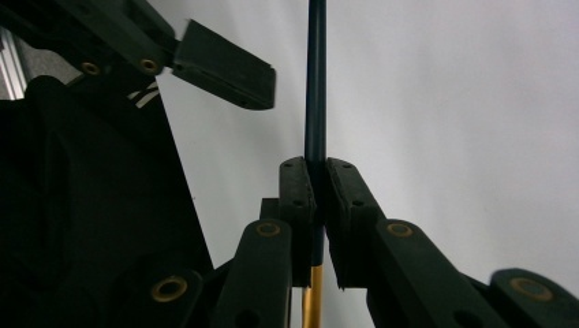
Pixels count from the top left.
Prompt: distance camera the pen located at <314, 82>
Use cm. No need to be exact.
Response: 9 cm.

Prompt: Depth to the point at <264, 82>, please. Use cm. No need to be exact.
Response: 13 cm.

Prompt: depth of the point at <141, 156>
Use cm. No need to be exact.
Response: 28 cm.

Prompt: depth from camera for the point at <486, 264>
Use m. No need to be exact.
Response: 0.19 m.

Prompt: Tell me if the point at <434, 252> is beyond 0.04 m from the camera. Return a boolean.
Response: True

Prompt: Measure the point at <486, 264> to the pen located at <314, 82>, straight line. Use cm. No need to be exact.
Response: 19 cm.

